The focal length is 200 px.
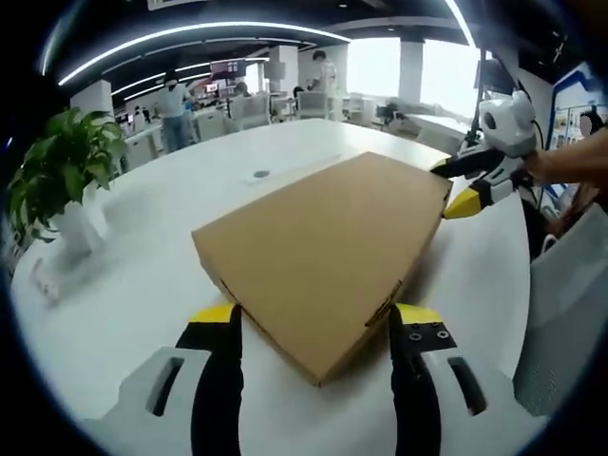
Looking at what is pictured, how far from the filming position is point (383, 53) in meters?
3.60

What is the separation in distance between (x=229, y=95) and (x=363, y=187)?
348.2 centimetres

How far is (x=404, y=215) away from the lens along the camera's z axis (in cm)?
18.0

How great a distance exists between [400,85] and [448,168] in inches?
204.82

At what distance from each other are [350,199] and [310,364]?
0.508ft

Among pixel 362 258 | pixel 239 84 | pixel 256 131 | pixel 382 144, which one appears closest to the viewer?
pixel 362 258

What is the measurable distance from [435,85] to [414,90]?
0.58 meters

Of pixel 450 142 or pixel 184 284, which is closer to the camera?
pixel 184 284

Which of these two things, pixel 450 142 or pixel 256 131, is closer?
pixel 256 131

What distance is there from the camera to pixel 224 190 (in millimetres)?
404

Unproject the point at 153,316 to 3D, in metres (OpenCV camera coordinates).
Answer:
(-0.195, 0.117, 0.168)

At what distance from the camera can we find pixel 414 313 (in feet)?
0.29

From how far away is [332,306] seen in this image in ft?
0.36

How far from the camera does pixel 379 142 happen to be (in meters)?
0.71

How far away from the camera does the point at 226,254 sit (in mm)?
139

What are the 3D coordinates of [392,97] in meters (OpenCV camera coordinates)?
(2.014, -3.098, 4.089)

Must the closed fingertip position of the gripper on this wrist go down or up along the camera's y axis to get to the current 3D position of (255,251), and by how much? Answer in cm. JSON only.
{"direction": "up", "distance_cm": 2.8}

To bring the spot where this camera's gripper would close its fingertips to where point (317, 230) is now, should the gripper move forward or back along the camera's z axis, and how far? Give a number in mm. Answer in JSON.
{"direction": "forward", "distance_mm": 37}

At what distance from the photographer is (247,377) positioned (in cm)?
13.5

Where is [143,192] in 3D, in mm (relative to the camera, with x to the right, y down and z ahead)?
(-482, -82, 423)

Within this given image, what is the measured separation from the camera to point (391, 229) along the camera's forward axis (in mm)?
163

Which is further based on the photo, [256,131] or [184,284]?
[256,131]

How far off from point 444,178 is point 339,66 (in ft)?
20.46

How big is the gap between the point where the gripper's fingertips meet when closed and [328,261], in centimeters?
2.9

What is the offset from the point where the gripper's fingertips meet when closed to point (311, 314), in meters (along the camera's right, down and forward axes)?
(0.002, 0.002, -0.020)

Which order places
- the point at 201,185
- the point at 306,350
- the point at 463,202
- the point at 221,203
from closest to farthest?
the point at 306,350 → the point at 463,202 → the point at 221,203 → the point at 201,185

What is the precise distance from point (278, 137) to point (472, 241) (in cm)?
73.0
